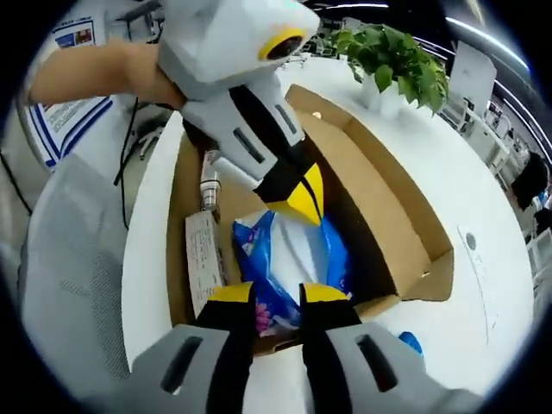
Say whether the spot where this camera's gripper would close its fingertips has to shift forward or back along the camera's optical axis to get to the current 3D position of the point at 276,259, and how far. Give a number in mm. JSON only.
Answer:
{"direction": "forward", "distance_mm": 27}

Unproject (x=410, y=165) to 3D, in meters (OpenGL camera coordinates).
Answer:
(0.287, 0.083, -0.308)

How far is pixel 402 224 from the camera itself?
0.181 meters

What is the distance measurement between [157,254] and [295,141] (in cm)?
22.3

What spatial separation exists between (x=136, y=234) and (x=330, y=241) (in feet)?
0.898

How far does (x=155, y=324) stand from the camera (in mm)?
146

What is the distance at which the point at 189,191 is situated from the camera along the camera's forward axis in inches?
7.80

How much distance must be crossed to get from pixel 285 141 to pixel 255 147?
0.029 m

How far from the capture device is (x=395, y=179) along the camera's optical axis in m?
0.237

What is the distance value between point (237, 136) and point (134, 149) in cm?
239.2

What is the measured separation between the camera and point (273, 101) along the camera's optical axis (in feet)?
0.395

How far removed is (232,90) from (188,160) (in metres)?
0.139

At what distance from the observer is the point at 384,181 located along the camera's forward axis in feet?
0.822

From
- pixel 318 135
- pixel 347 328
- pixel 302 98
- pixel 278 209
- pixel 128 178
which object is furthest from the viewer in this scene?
pixel 128 178

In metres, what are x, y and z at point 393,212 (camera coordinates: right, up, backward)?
(0.142, -0.011, -0.187)

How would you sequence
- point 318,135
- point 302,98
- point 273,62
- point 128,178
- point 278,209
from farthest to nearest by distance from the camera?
point 128,178
point 302,98
point 318,135
point 278,209
point 273,62

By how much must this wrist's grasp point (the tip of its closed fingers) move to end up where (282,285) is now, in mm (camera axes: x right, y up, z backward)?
(-6, -13, -12)

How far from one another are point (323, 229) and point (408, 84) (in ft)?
1.489

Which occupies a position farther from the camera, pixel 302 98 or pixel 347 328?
pixel 302 98

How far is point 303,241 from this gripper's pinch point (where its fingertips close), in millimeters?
41

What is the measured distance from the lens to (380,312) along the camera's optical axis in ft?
0.286

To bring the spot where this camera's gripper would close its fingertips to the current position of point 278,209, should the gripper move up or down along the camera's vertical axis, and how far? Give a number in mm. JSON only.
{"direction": "up", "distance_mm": 52}

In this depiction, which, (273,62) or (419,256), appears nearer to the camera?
(273,62)

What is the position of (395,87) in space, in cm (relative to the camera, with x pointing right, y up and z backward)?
(32.5, 31.9, -34.1)

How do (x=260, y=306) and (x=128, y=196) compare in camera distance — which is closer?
(x=260, y=306)

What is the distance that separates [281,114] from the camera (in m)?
0.125

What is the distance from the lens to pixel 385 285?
0.345ft
